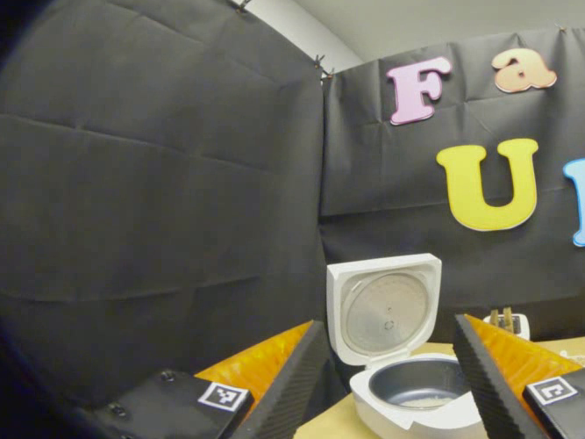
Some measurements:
distance camera to point (499, 395): 5.7 cm
point (442, 10) observed depth: 158.0 cm
estimated 3D distance, point (454, 122) to point (395, 265): 73.9 cm
distance from camera to point (395, 265): 48.6 cm
depth of point (445, 328): 81.0 cm
point (350, 133) rearward offset from point (454, 122): 36.0 cm
distance camera to point (258, 241): 97.8 cm
